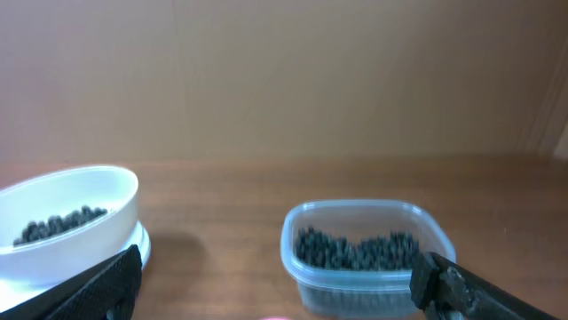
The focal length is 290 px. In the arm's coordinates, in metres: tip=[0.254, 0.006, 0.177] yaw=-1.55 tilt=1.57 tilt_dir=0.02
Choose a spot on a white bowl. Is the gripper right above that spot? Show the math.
White bowl: pixel (42, 262)
Where the gripper would land: below the picture
Error right in the picture ≈ -0.221 m
Error up in the picture ≈ 0.121 m
Picture right, in the arm's axes = (cos(yaw), sin(yaw)) = (cos(-1.55), sin(-1.55)) = (0.021, -1.000)
Picture up, in the arm's axes = (-sin(yaw), cos(yaw)) = (1.000, 0.021)
Move = error right × picture right + error up × picture up = -0.221 × (0.021, -1.000) + 0.121 × (1.000, 0.021) = (0.116, 0.224) m
Target = tip + move = (0.254, 0.006) + (0.116, 0.224) = (0.370, 0.230) m
Length of the move = √(0.116² + 0.224²) = 0.252 m
Lined up (within 0.02 m)? 0.252 ≥ 0.02, so no
